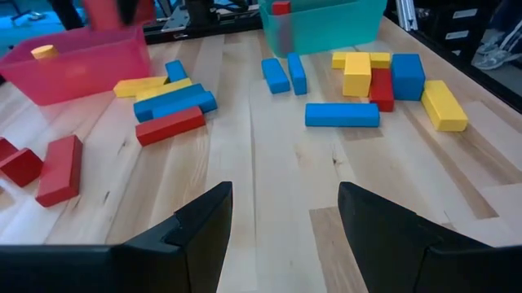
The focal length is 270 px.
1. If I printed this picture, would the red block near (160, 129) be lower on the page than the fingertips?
No.
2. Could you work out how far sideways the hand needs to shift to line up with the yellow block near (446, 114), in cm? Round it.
Right by 17 centimetres.
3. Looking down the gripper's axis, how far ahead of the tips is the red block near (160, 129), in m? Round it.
0.18 metres.
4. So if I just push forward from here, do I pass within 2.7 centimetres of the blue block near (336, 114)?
No.
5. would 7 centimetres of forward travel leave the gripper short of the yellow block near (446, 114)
Yes.
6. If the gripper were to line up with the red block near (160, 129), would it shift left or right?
Left.
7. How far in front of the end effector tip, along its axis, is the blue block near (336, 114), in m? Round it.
0.17 metres.
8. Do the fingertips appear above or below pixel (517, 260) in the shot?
Above.
